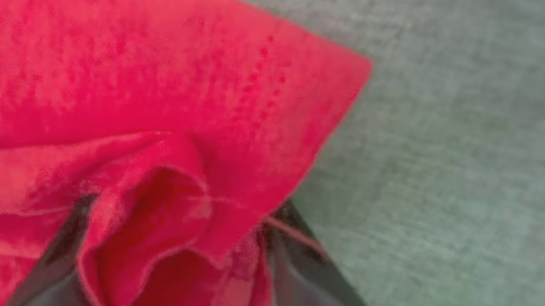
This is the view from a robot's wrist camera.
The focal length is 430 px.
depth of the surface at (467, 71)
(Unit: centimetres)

8.1

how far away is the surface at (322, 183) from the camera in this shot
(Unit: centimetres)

9.0

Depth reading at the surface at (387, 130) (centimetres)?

8.4

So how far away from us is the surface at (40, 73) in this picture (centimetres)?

9.2

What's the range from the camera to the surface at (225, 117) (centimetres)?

8.7

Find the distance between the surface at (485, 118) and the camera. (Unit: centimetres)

8.3

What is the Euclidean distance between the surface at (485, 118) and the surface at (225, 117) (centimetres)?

4.6

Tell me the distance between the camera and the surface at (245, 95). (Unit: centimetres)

8.8

